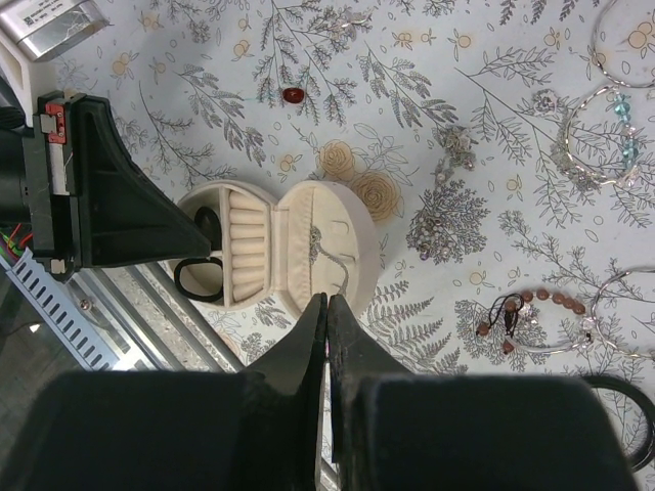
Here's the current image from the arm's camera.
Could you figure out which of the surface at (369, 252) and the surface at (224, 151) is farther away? the surface at (224, 151)
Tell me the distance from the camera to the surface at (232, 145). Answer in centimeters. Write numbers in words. thirty-three centimetres
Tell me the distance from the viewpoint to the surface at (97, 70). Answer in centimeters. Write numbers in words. thirty-five centimetres
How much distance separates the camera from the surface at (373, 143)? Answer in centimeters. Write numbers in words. thirty centimetres
